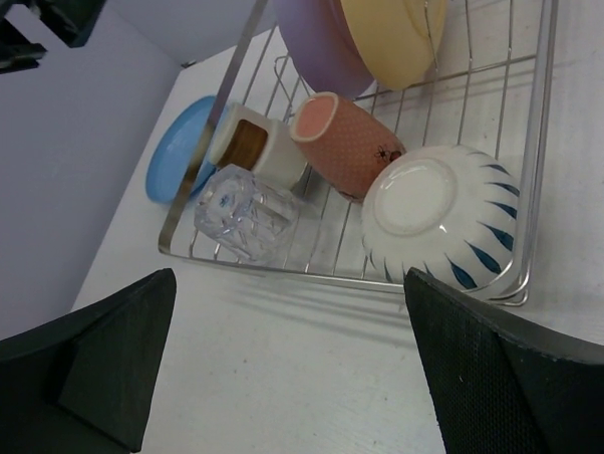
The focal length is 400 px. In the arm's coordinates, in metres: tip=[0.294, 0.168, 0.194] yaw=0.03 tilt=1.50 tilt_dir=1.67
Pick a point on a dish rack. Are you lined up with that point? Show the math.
Dish rack: at (482, 97)
Where the gripper would land, going straight down: (462, 361)
Error right in the picture ≈ 0.070 m
Error up in the picture ≈ 0.208 m
Picture right, in the arm's axes = (cos(yaw), sin(yaw)) = (cos(0.03), sin(0.03)) = (1.000, 0.030)
Picture up, in the arm's axes = (-sin(yaw), cos(yaw)) = (-0.030, 1.000)
Move = error right × picture right + error up × picture up = 0.070 × (1.000, 0.030) + 0.208 × (-0.030, 1.000) = (0.064, 0.210) m
Target = tip + move = (0.294, 0.168) + (0.064, 0.210) = (0.358, 0.378) m
Length of the move = √(0.064² + 0.210²) = 0.220 m
Lined up (within 0.02 m)? 0.220 ≥ 0.02, so no
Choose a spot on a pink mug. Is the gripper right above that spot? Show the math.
Pink mug: at (346, 145)
Where the gripper would land, going straight down: (462, 361)
Error right in the picture ≈ -0.015 m
Error up in the picture ≈ 0.135 m
Picture right, in the arm's axes = (cos(yaw), sin(yaw)) = (cos(0.03), sin(0.03)) = (1.000, 0.030)
Picture up, in the arm's axes = (-sin(yaw), cos(yaw)) = (-0.030, 1.000)
Move = error right × picture right + error up × picture up = -0.015 × (1.000, 0.030) + 0.135 × (-0.030, 1.000) = (-0.019, 0.135) m
Target = tip + move = (0.294, 0.168) + (-0.019, 0.135) = (0.275, 0.303) m
Length of the move = √((-0.019)² + 0.135²) = 0.136 m
Lined up (within 0.02 m)? 0.136 ≥ 0.02, so no
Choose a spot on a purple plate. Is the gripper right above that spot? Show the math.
Purple plate: at (306, 2)
Where the gripper would land, going straight down: (462, 361)
Error right in the picture ≈ 0.000 m
Error up in the picture ≈ 0.223 m
Picture right, in the arm's axes = (cos(yaw), sin(yaw)) = (cos(0.03), sin(0.03)) = (1.000, 0.030)
Picture up, in the arm's axes = (-sin(yaw), cos(yaw)) = (-0.030, 1.000)
Move = error right × picture right + error up × picture up = 0.000 × (1.000, 0.030) + 0.223 × (-0.030, 1.000) = (-0.007, 0.223) m
Target = tip + move = (0.294, 0.168) + (-0.007, 0.223) = (0.287, 0.391) m
Length of the move = √((-0.007)² + 0.223²) = 0.223 m
Lined up (within 0.02 m)? 0.223 ≥ 0.02, so no
